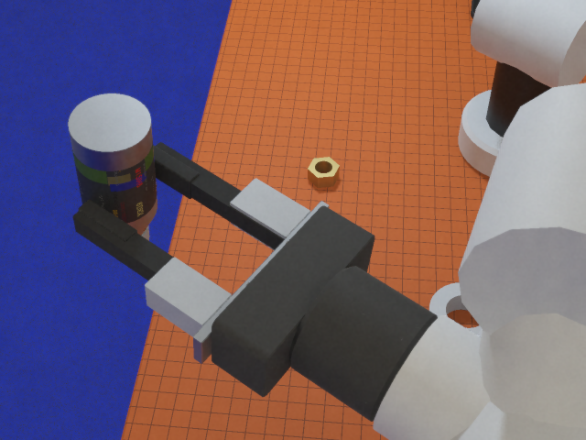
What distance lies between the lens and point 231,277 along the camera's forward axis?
29.15 inches

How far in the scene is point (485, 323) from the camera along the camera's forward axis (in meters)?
0.395

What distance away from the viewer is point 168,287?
0.453 meters

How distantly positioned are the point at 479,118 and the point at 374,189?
11.9 cm

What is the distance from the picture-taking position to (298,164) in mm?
832

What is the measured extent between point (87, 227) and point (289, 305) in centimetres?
12.3

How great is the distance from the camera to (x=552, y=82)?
0.720 m

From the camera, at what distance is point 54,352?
1608 millimetres

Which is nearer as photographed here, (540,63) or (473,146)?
(540,63)

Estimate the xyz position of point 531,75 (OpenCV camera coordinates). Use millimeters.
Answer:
(200, -121, 739)

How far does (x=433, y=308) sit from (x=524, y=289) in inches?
12.78

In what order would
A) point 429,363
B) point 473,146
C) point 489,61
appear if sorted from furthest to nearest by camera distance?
point 489,61 → point 473,146 → point 429,363

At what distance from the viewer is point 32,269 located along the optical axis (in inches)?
68.51

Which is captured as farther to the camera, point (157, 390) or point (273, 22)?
point (273, 22)

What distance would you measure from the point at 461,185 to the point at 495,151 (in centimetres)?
4.4

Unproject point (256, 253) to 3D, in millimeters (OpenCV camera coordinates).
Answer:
(-31, 29, 758)

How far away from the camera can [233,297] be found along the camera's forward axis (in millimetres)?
450
